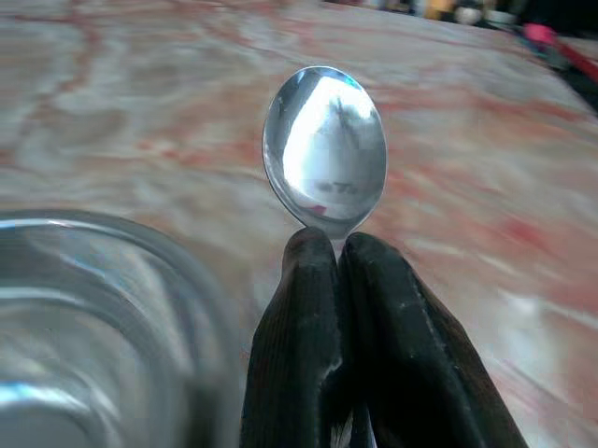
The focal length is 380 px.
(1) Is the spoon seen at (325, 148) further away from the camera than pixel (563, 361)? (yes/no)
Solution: No
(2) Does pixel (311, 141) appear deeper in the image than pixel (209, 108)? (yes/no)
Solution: No
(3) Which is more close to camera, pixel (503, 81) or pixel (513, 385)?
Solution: Pixel (513, 385)
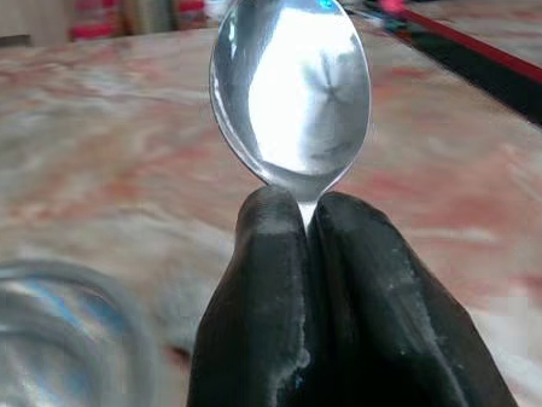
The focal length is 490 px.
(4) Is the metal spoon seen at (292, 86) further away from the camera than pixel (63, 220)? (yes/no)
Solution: No
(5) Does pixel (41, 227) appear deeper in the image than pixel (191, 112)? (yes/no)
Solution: No
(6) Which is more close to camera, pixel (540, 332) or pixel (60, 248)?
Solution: Pixel (540, 332)
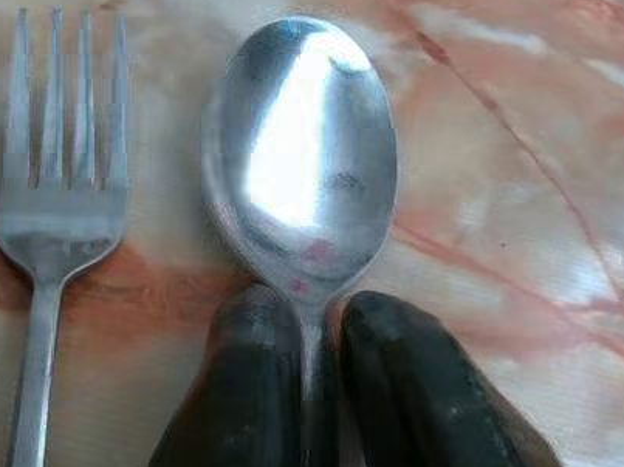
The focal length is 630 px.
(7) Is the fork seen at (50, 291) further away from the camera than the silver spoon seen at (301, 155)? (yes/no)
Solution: No
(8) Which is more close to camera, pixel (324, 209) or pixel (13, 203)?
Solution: Pixel (13, 203)
